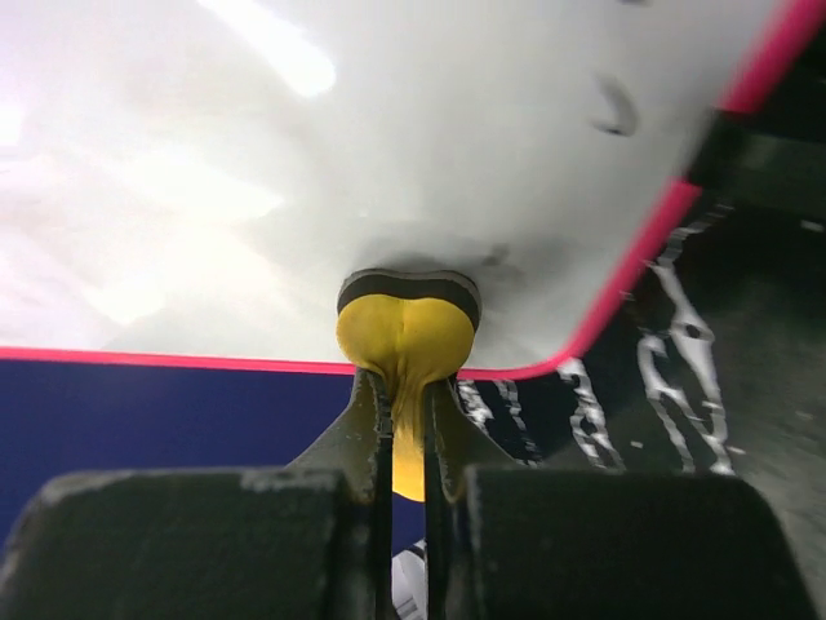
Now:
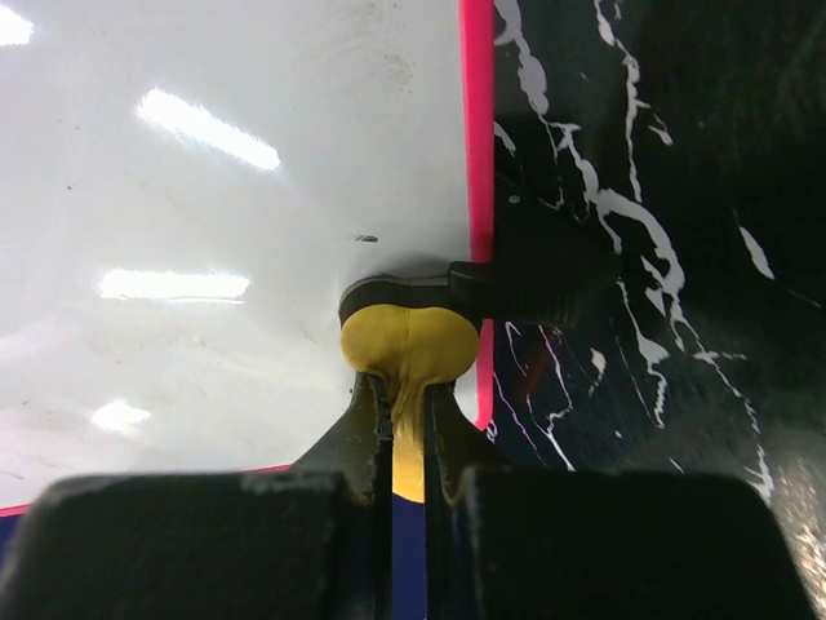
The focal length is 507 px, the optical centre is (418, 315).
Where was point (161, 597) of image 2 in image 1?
on the gripper
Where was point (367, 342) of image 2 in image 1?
moved
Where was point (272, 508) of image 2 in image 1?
on the gripper
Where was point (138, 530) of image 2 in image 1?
on the gripper
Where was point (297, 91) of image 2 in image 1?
out of view
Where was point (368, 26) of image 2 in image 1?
out of view
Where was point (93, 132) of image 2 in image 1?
out of view
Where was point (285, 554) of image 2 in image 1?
on the gripper
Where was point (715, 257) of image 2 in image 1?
moved
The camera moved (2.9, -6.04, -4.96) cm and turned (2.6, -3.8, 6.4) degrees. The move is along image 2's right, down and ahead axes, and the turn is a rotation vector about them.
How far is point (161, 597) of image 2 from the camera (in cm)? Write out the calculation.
In image 1: it moves with the camera, so can't triangulate
Estimated depth ≈ 3.1 cm
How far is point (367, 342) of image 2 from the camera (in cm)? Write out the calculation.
In image 1: it moved, so can't triangulate
Estimated depth ≈ 12.5 cm
